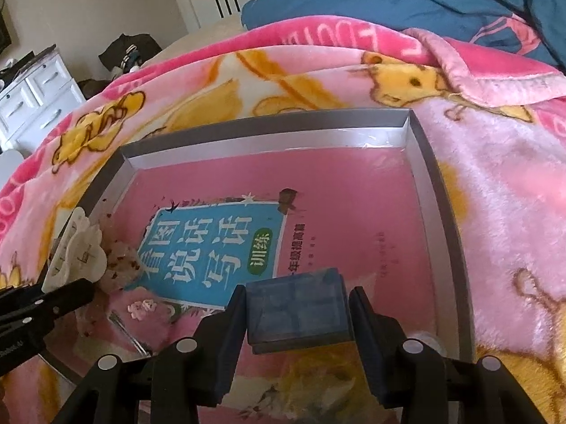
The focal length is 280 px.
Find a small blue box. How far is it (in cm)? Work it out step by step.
Pixel: (295, 311)
Endpoints: (289, 275), (302, 348)
Apparent size = sqrt((302 - 289)^2 + (348 - 275)^2) = 74 px
Actual size: about 3.1 cm
Distance from the camera = focal length * actual size / apparent size = 280 * 3.1 / 74 = 11.7 cm
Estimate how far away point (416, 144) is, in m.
0.19
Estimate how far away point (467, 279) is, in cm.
10.6
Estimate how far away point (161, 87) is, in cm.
41.3
